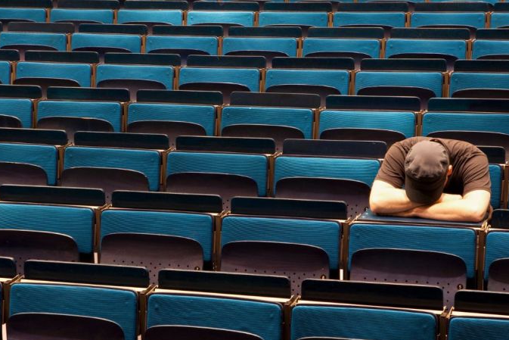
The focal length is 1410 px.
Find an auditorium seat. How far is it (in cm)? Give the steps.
Location: (367, 332)
Edge pixels: (291, 326), (436, 338)
Apparent size = sqrt((436 - 291)^2 + (338 - 326)^2) = 145 px
Physical size ≈ 50.4 cm
Distance = focal length * physical size / apparent size = 1410 * 50.4 / 145 = 490.1 cm
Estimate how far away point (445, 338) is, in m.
4.88
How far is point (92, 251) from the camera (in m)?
5.87
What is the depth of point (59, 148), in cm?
670.1
